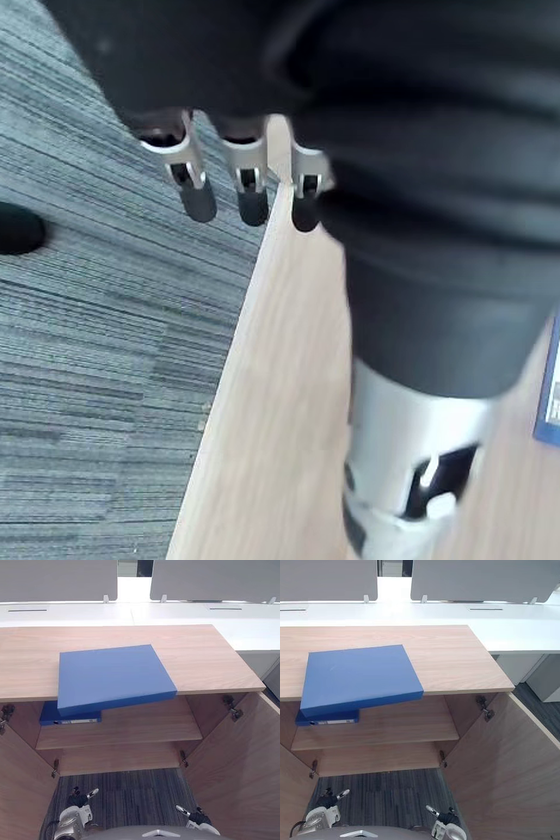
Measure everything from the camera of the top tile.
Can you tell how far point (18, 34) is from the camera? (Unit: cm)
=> 49.6 cm
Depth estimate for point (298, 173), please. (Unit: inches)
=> 5.9 in
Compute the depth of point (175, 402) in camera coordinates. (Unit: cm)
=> 59.9 cm
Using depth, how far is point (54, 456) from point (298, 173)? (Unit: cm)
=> 56.7 cm
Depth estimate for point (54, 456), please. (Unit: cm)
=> 51.8 cm
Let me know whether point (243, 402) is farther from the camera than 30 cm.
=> Yes
